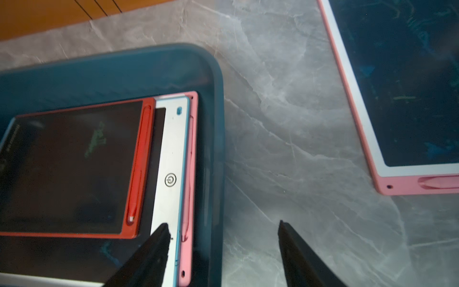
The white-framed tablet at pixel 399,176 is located 17.7 centimetres from the end effector's fingertips.
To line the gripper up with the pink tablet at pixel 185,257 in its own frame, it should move 3.6 centimetres to the left and 6.5 centimetres down.
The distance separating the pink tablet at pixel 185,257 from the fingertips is 7.7 centimetres.
